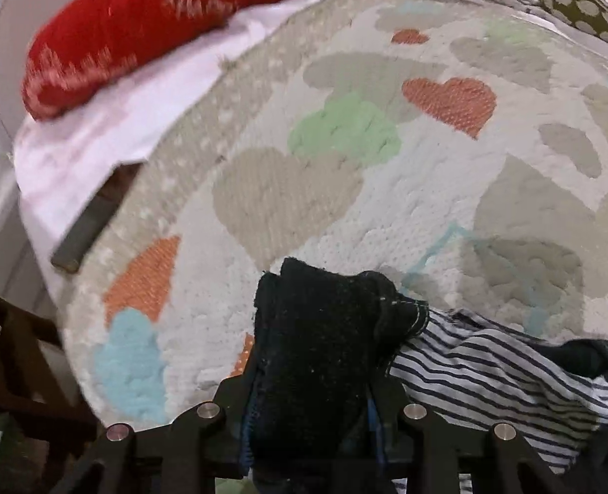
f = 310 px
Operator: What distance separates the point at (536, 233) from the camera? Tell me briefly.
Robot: In this image, the depth of the point at (536, 233) is roughly 165 millimeters.
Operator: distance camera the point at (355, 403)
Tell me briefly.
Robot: Along the camera's viewing axis, the point at (355, 403) is 80 millimeters out.
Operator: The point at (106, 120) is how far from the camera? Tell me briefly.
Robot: From where the picture was taken, the point at (106, 120) is about 445 millimeters away.
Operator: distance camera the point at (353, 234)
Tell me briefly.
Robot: Along the camera's viewing axis, the point at (353, 234) is 202 millimeters out.
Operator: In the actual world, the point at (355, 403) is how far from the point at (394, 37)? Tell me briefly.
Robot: As the crow flies, the point at (355, 403) to the point at (394, 37) is 389 millimeters.
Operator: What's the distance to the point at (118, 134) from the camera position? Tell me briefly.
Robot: The estimated depth of the point at (118, 134) from the camera is 390 millimeters.
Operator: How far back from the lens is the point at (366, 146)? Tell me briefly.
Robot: The point at (366, 146) has a depth from the camera of 233 millimeters.
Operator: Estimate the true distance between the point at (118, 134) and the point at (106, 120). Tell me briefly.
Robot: The straight-line distance between the point at (118, 134) and the point at (106, 120) is 112 millimeters.
